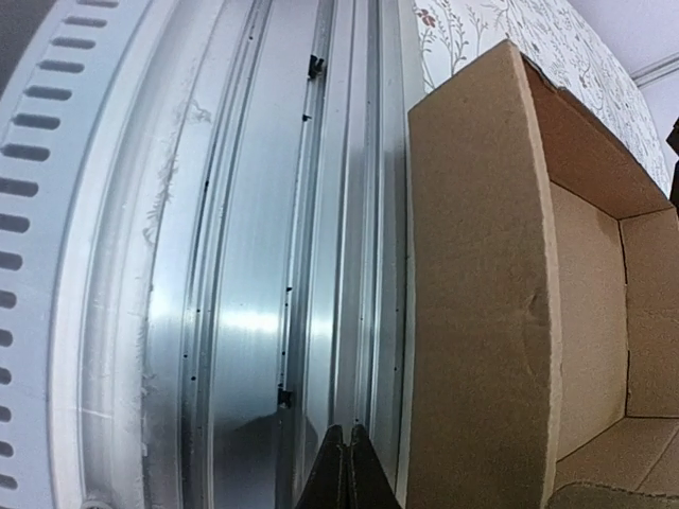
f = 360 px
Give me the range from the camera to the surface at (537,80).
It's 0.102 m away.
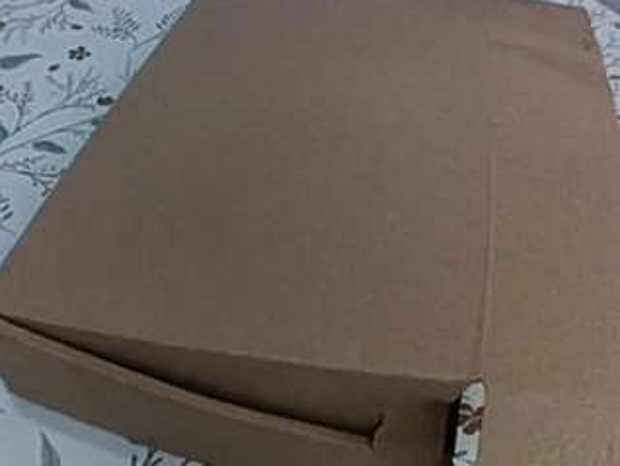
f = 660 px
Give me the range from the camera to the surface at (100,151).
It's 0.288 m away.
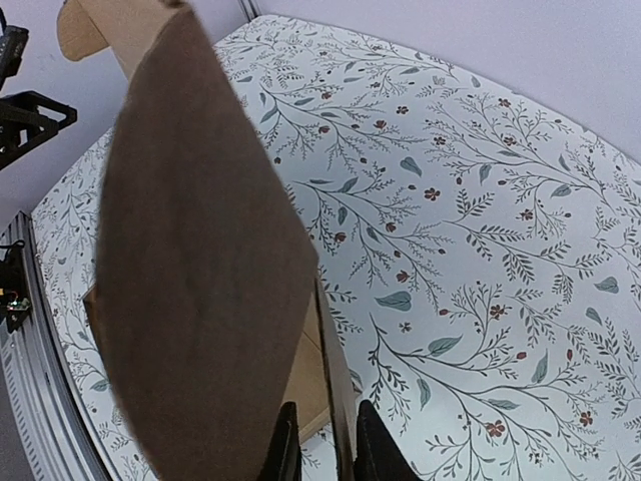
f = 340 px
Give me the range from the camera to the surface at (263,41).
It's 0.610 m away.
